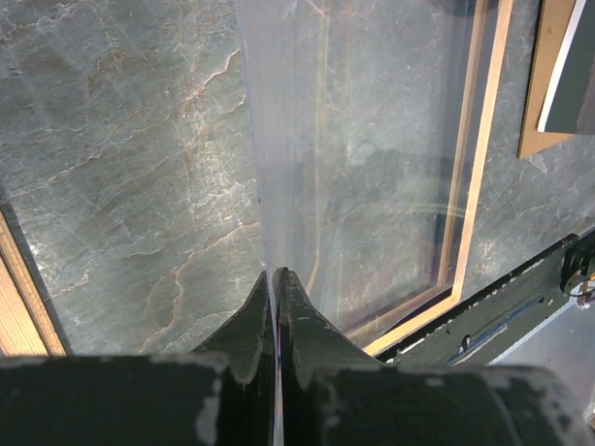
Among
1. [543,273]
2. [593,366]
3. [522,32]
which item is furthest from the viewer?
[593,366]

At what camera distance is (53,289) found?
0.697ft

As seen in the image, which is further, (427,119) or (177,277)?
(427,119)

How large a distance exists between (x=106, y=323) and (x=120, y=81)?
133 millimetres

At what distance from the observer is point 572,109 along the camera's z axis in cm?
42.9

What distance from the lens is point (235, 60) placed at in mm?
225

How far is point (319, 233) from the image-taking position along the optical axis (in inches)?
11.88

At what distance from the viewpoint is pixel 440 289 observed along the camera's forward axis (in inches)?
15.77

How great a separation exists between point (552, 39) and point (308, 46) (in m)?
0.254

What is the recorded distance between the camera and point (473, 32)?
30.0 cm

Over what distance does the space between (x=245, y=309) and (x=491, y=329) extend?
48.5 cm

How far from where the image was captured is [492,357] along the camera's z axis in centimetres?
53.2

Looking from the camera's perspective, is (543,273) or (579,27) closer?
(579,27)

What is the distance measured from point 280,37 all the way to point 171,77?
0.067 m

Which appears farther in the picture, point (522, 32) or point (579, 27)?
point (579, 27)

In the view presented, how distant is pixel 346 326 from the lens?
353 mm

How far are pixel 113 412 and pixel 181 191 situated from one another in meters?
0.212

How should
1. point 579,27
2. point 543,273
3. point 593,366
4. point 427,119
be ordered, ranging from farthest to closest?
point 593,366, point 543,273, point 579,27, point 427,119

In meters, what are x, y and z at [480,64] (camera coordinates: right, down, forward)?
(0.129, -0.112, 0.301)

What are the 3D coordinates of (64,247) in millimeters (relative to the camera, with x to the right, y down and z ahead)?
(-119, 13, 209)

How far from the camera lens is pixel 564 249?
1.792 feet

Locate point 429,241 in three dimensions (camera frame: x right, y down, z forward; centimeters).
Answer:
(11.7, 1.7, 37.9)

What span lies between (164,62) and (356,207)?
167mm
